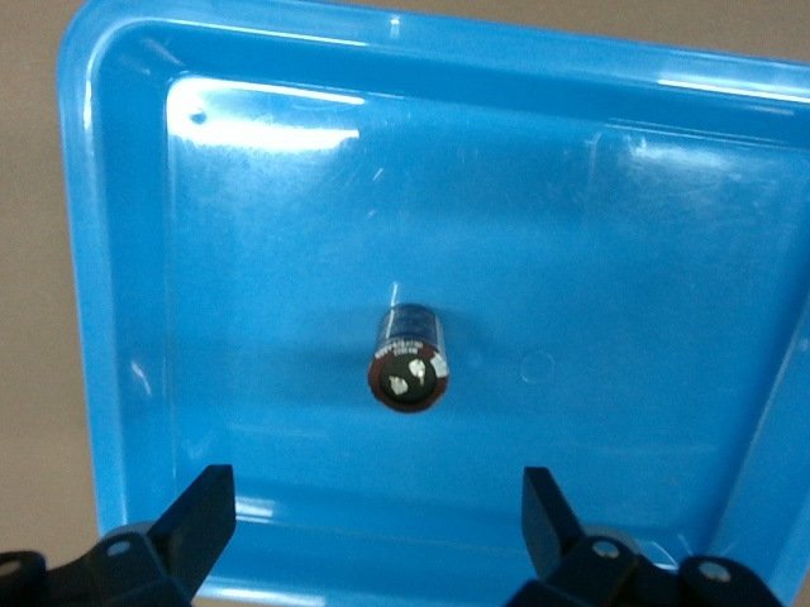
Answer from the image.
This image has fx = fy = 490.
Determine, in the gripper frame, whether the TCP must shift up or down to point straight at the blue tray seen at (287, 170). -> Up.
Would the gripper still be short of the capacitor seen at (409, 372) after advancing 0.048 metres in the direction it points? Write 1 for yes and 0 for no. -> 0
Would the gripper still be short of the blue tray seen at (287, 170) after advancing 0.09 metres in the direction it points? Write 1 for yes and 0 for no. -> 0
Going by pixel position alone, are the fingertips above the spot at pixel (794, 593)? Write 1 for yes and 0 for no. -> 1.
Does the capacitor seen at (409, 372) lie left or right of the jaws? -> Right.
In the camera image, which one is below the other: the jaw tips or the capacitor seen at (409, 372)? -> The jaw tips.
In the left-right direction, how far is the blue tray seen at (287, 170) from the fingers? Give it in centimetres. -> Left by 4.0 centimetres.
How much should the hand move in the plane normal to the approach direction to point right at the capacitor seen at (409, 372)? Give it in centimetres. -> Right by 1.0 centimetres, then up by 3.7 centimetres.
